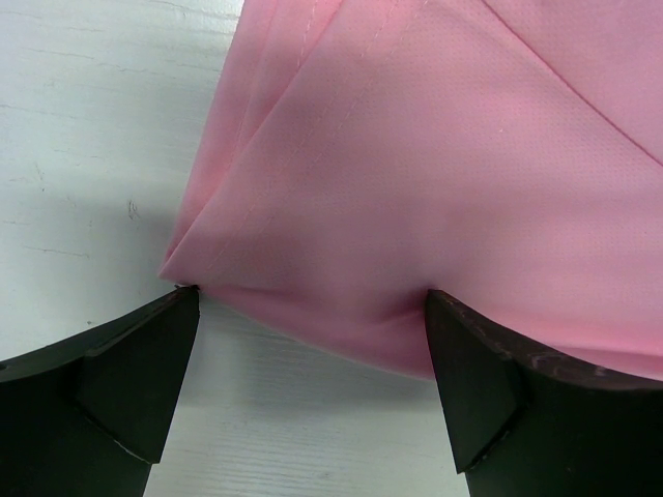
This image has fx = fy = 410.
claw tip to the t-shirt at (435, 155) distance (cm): 7
